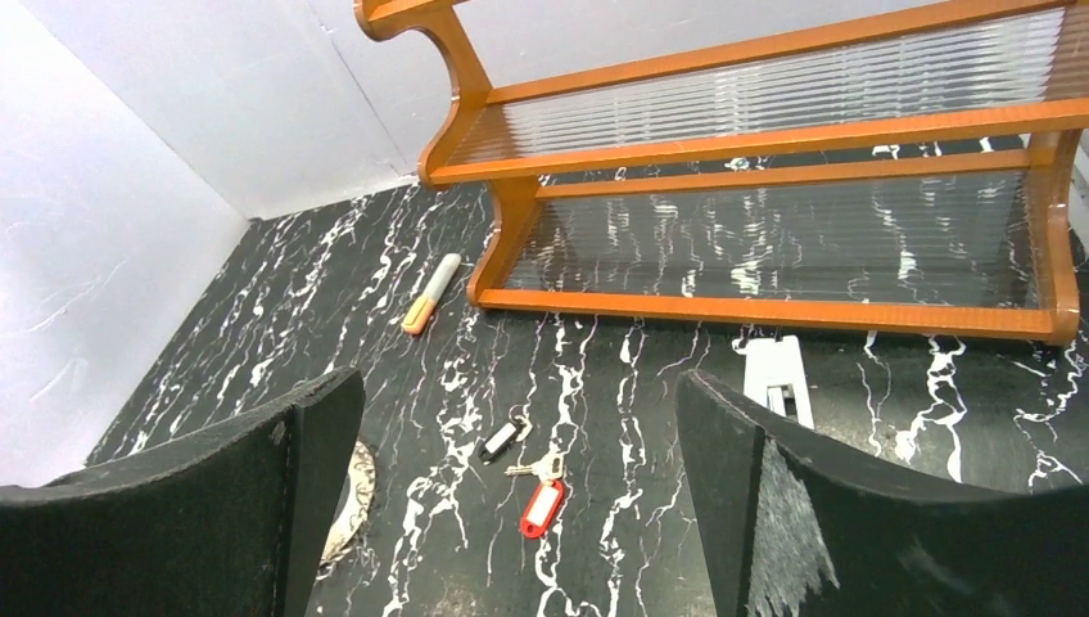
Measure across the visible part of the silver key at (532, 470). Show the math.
Physical size ≈ 4.2 cm
Edge pixels: (516, 475), (563, 463)
Size in the image = √((563 − 516)² + (475 − 463)²) = 49 px
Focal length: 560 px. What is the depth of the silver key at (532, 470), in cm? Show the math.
Distance from the camera = focal length × physical size / size in the image = 560 × 4.2 / 49 = 48.0 cm
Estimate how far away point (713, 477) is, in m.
0.117
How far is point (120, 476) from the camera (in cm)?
8.0
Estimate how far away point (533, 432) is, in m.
0.496
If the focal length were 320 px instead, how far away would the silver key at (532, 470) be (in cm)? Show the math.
Distance from the camera = focal length × physical size / size in the image = 320 × 4.2 / 49 = 27.4 cm
